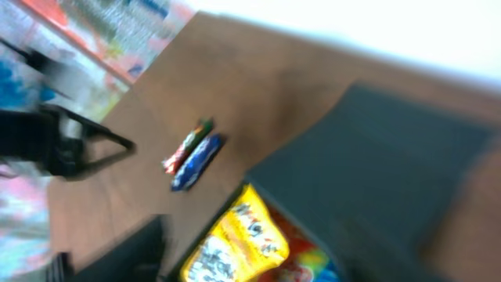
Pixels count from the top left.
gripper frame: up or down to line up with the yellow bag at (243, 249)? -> To aim directly at the yellow bag at (243, 249), the end effector must shift, in its own frame, down.
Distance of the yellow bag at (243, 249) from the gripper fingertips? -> The straight-line distance between the gripper tips and the yellow bag at (243, 249) is 23.0 cm.
